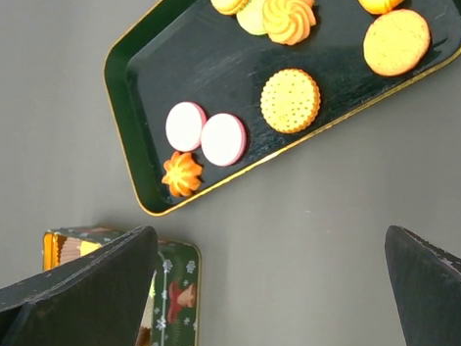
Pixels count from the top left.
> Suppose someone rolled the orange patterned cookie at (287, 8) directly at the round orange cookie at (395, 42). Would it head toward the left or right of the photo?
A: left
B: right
B: right
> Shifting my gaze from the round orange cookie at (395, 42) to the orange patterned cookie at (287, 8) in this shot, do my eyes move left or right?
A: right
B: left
B: left
